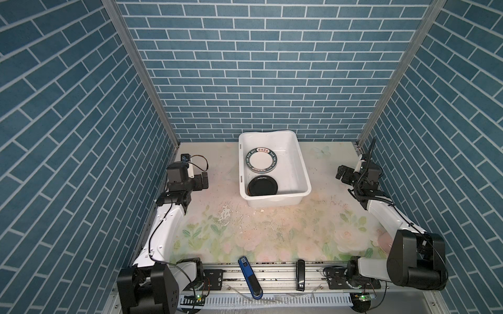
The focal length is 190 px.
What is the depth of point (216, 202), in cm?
97.1
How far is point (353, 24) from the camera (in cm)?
77.3
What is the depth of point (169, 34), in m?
0.799
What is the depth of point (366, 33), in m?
0.798
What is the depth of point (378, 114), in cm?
109.4
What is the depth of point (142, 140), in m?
0.917
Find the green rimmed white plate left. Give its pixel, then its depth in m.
(260, 160), 1.117 m
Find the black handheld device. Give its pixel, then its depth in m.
(300, 265), 0.750 m
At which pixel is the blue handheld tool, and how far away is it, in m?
(256, 290), 0.680 m
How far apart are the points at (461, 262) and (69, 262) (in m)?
1.234
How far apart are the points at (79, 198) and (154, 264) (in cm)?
39.9
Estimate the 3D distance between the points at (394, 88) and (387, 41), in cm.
24.2
